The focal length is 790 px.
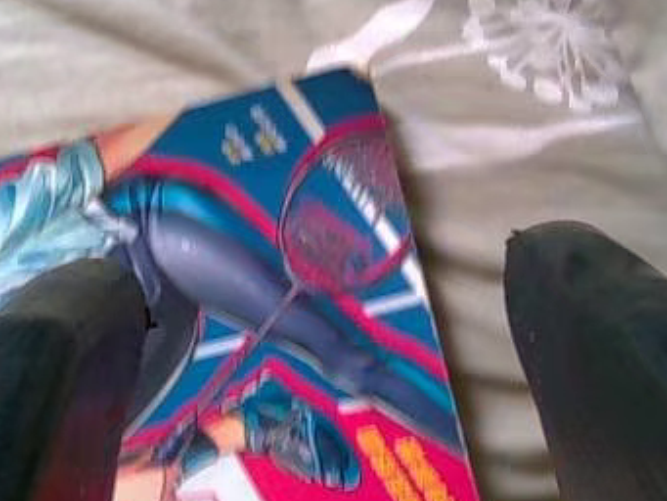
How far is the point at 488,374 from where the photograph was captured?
24.0 cm

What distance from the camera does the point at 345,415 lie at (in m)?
0.229

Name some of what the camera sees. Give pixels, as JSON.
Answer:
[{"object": "cover", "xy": [155, 349]}]

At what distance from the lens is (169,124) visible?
9.68 inches

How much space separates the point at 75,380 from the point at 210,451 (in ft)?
0.555

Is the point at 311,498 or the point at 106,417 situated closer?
the point at 106,417

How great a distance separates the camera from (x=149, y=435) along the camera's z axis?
233mm

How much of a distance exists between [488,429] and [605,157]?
3.69 inches

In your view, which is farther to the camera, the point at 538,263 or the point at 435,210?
the point at 435,210

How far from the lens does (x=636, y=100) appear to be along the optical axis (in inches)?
9.71

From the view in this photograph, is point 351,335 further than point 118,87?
No

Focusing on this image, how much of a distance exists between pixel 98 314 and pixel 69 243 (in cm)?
17.8

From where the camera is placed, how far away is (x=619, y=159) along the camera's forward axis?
9.73 inches

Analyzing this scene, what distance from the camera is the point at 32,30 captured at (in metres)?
0.282

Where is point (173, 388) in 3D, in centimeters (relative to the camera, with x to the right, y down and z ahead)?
(-4.9, 4.2, 23.4)

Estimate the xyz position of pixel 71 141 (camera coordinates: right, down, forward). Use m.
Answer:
(-0.086, -0.035, 0.249)

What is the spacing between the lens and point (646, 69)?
0.235 m

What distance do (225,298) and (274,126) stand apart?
5.6 centimetres
